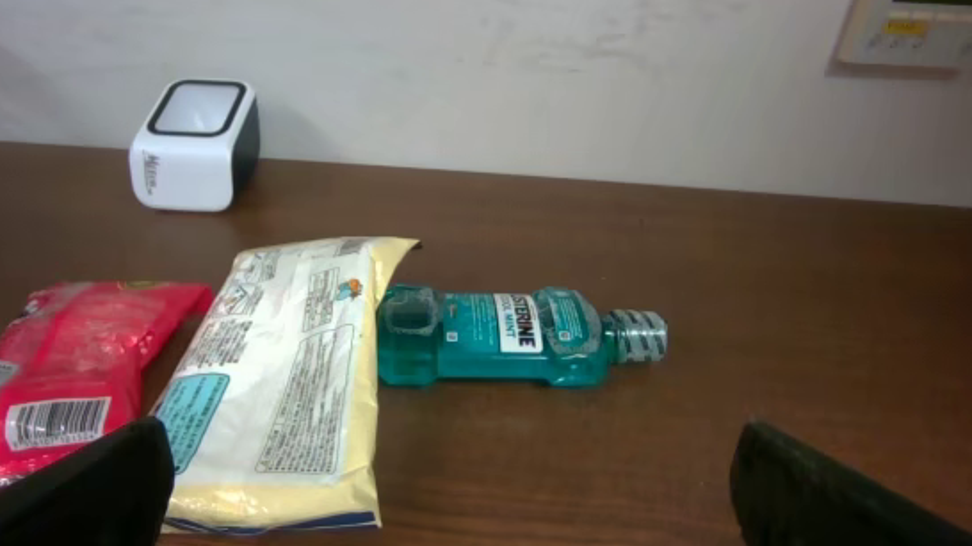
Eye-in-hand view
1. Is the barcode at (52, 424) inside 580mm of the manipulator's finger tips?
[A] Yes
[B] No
[A] Yes
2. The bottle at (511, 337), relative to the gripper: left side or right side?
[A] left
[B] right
[B] right
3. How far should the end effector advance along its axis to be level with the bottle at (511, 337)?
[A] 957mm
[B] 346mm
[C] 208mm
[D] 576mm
[C] 208mm
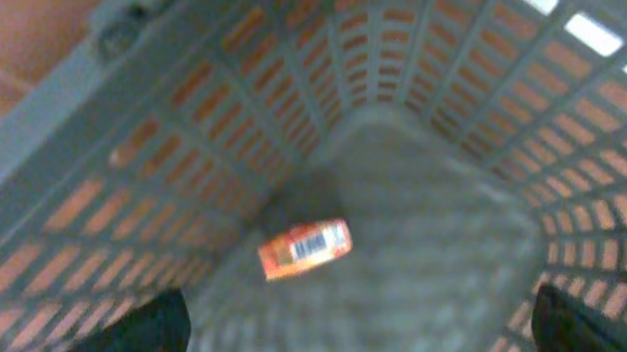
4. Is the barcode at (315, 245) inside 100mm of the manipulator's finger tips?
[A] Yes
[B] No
[B] No
